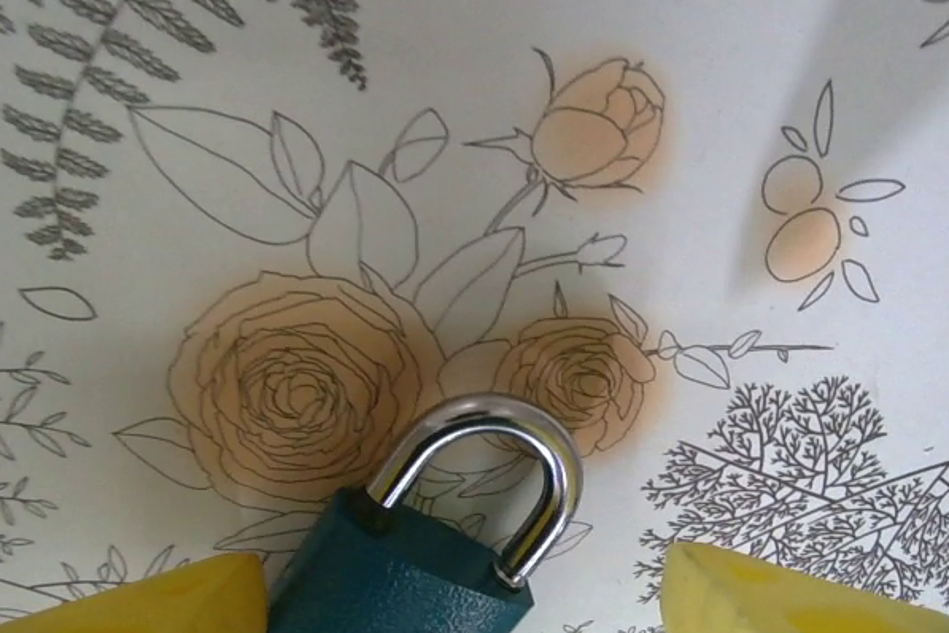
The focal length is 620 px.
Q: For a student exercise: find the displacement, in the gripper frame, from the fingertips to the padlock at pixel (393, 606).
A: left 1.1cm / down 0.3cm / back 0.2cm
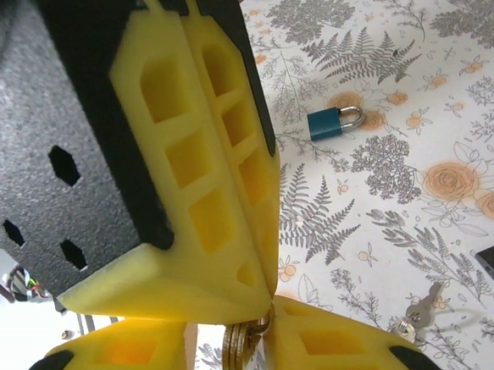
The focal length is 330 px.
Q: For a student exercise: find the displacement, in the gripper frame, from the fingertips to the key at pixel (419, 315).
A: right 14.8cm / down 12.3cm / forward 11.4cm
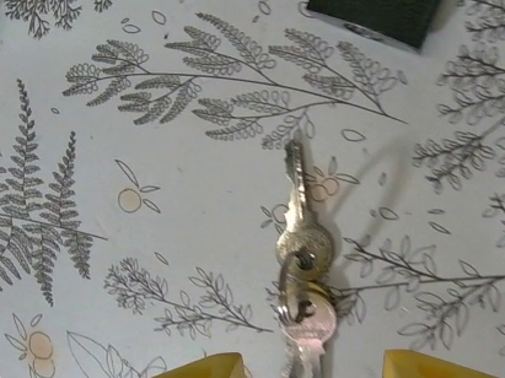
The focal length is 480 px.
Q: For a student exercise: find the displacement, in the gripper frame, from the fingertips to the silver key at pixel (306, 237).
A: left 0.1cm / up 0.2cm / forward 5.1cm
